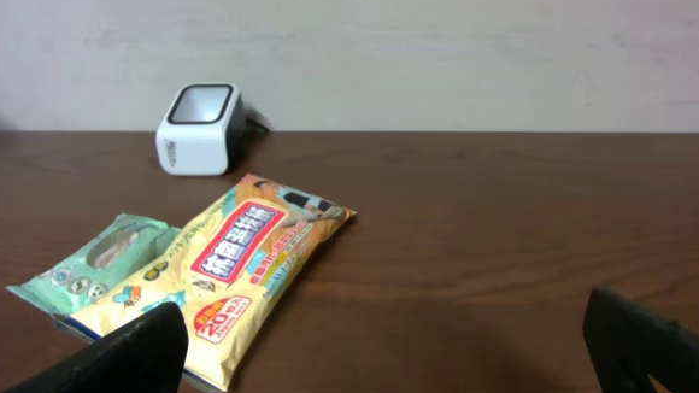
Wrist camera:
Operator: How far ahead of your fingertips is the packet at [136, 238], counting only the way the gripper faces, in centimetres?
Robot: around 21 cm
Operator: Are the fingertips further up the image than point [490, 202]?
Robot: no
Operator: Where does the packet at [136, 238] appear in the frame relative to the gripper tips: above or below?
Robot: above
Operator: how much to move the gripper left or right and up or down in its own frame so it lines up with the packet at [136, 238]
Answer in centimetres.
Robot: left: 20 cm, down: 10 cm
